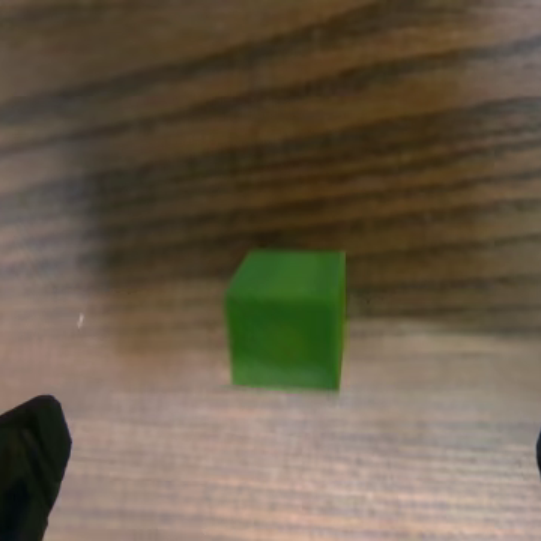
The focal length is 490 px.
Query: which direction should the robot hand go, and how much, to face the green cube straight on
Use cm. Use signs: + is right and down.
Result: -0.3, -1.9
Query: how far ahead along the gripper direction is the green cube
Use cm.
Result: 2.4
